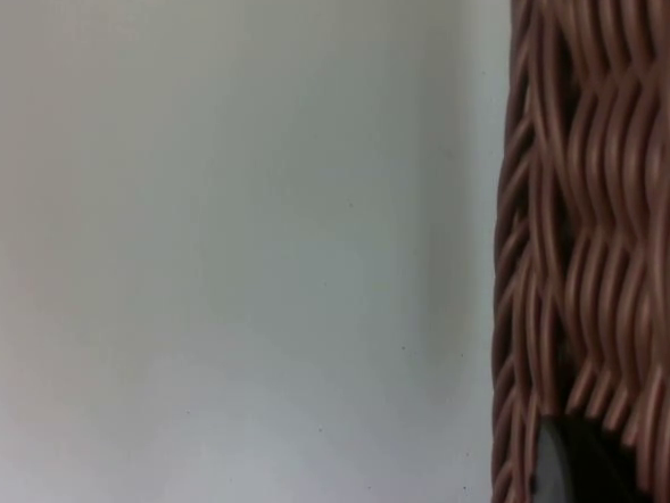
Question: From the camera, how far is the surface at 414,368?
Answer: 13.5 in.

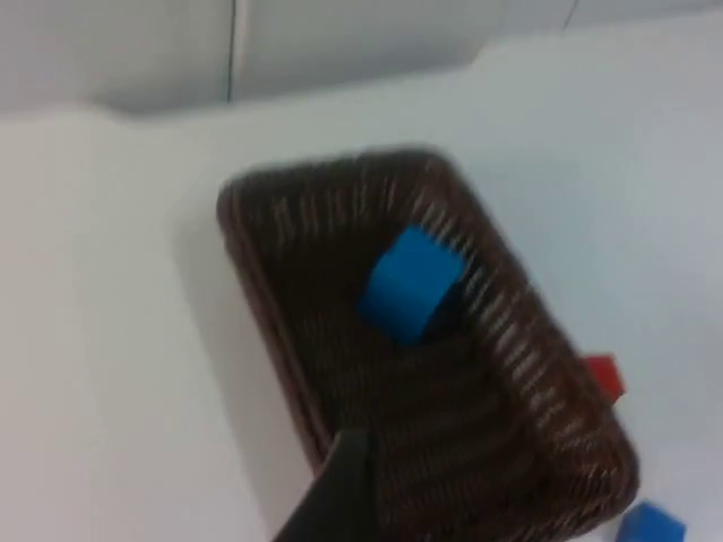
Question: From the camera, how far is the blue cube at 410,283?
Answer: 18.0 in.

